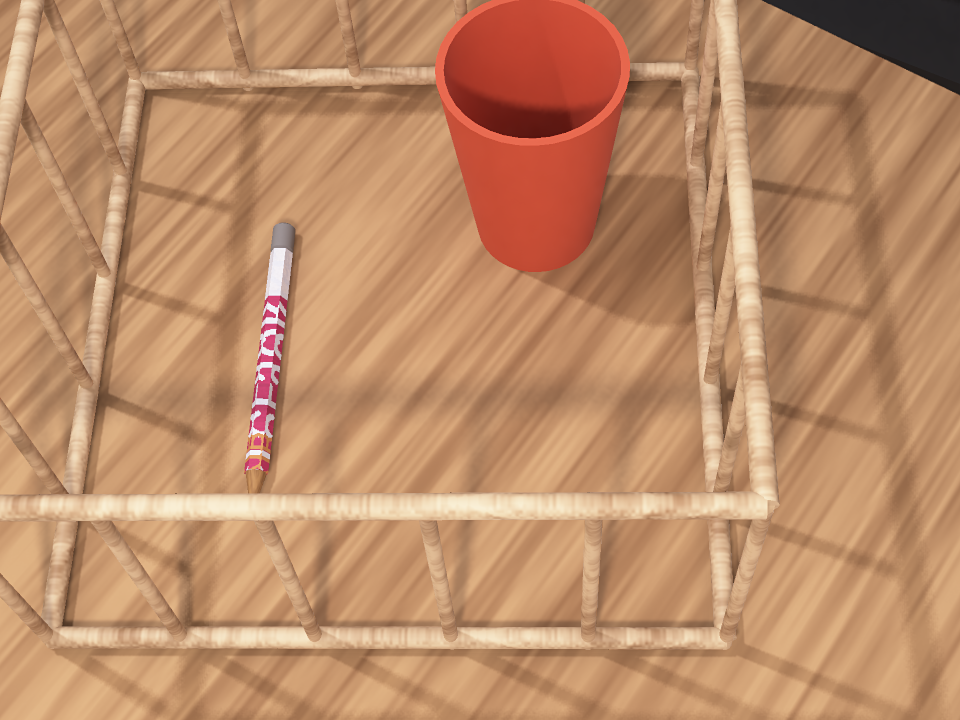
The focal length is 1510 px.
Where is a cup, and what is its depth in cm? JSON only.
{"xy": [533, 95], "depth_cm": 56.8}
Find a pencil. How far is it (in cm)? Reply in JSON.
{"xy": [269, 357], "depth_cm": 56.5}
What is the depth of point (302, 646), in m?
0.513
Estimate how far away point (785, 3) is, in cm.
98.8
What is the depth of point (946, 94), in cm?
61.9
